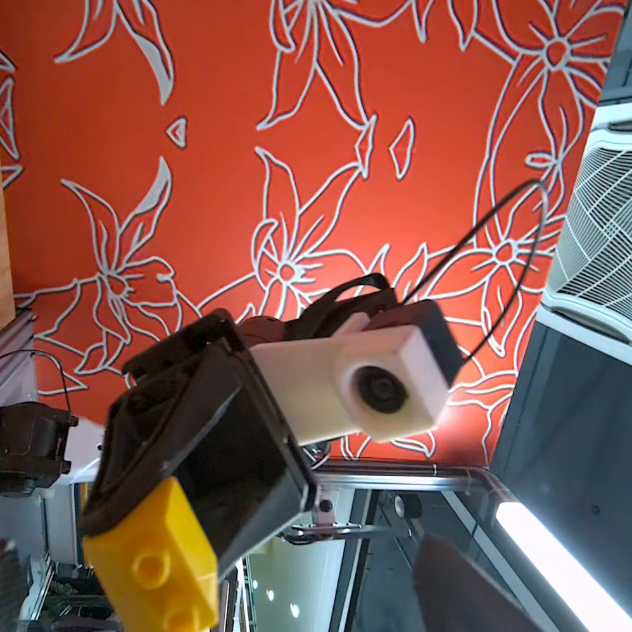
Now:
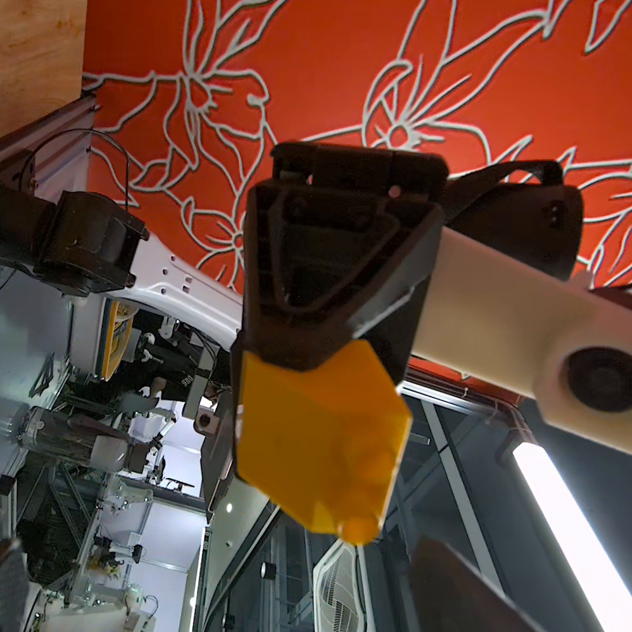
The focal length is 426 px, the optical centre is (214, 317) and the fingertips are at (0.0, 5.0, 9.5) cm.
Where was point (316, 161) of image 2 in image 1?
[140, 365]
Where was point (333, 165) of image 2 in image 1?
[154, 358]
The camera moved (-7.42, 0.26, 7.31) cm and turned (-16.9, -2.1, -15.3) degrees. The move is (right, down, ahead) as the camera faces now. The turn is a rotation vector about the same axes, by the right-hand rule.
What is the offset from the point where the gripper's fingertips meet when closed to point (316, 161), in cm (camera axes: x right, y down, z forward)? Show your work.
In image 1: (140, 365)
Lens distortion: small
Corrected for the turn = (140, 365) rotated by (16.9, 2.1, 15.3) degrees = (162, 220)
Shift in x = 162 - 316 = -154 px
Pixels from centre = 162 - 214 = -52 px
Depth = (focal length * move right - pixels from centre * move ahead) / shift = (426 * (-7.42) - (-52) * 7.31) / (-154) = (-3160.92 - (-380.12)) / (-154) = -2780.8 / (-154) = 18.1 cm
Right of the camera ≈ 4.3 cm
Down from the camera ≈ -6.2 cm
From the fingertips = (right, down, depth) - fingertips = (4.3, -6.2, 18.1) - (0.0, 5.0, 9.5) = (4.3, -11.2, 8.6) cm
Between the fingers? no
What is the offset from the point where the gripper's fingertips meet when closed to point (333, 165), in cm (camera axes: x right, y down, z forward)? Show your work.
In image 1: (154, 358)
Lens distortion: small
Corrected for the turn = (154, 358) rotated by (16.9, 2.1, 15.3) degrees = (177, 217)
Shift in x = 177 - 333 = -156 px
Pixels from centre = 177 - 214 = -37 px
Depth = (focal length * move right - pixels from centre * move ahead) / shift = (426 * (-7.42) - (-37) * 7.31) / (-156) = (-3160.92 - (-270.47)) / (-156) = -2890.45 / (-156) = 18.5 cm
Right of the camera ≈ 5.2 cm
Down from the camera ≈ -6.2 cm
From the fingertips = (right, down, depth) - fingertips = (5.2, -6.2, 18.5) - (0.0, 5.0, 9.5) = (5.2, -11.2, 9.0) cm
Between the fingers? no
